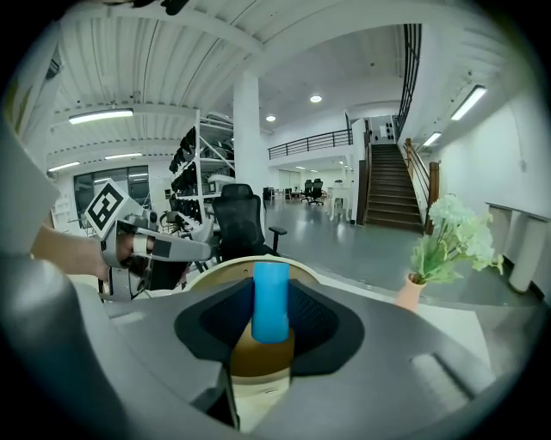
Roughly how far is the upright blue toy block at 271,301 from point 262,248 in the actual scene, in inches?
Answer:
Close to 48.5 inches.
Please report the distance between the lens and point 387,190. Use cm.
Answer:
Looks like 248.0 centimeters.
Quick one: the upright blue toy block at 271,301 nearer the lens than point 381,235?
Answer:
Yes.
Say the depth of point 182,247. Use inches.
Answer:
5.7 inches.
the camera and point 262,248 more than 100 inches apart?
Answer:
No.
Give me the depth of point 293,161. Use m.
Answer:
5.716 meters or so.
